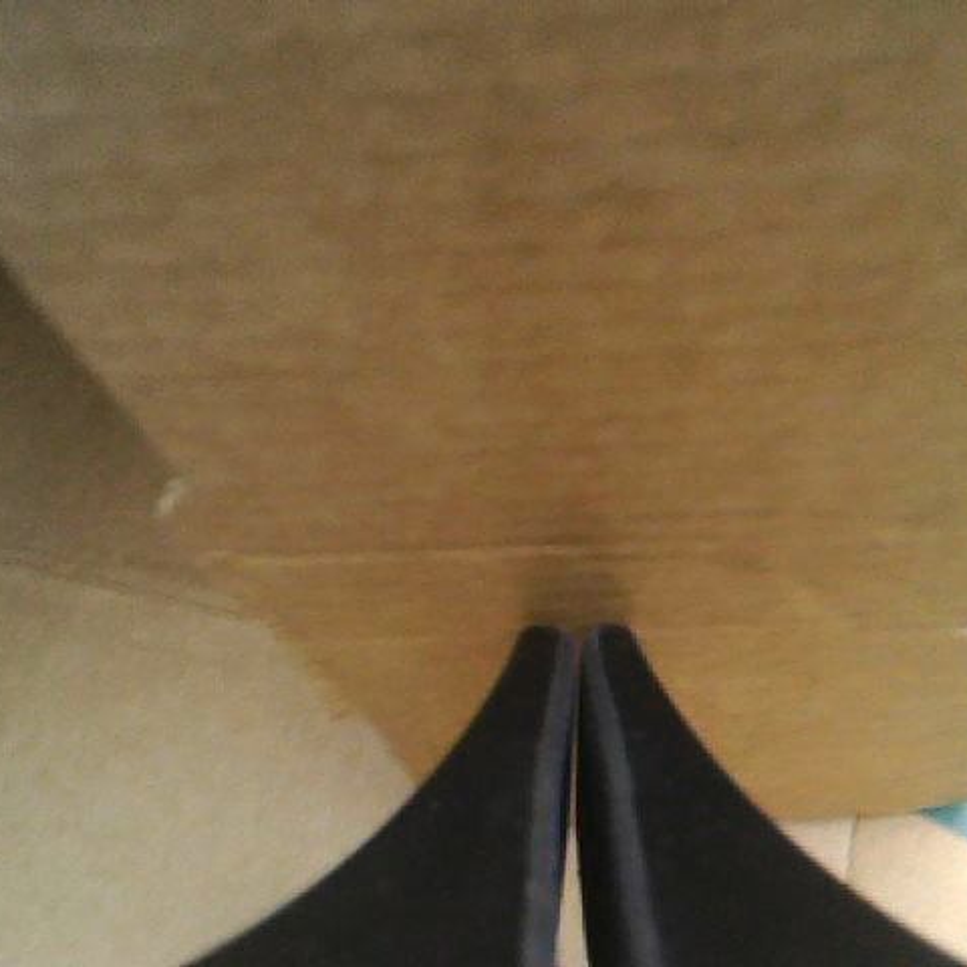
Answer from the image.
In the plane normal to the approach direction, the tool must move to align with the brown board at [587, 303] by 0.1cm right and 5.4cm up.
